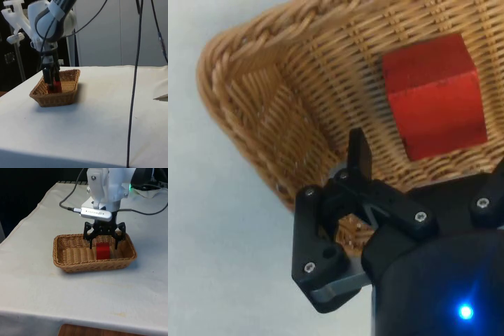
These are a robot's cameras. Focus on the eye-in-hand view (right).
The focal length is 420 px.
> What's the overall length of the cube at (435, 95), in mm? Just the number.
70
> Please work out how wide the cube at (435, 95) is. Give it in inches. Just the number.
1.9
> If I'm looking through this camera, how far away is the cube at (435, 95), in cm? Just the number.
22.5
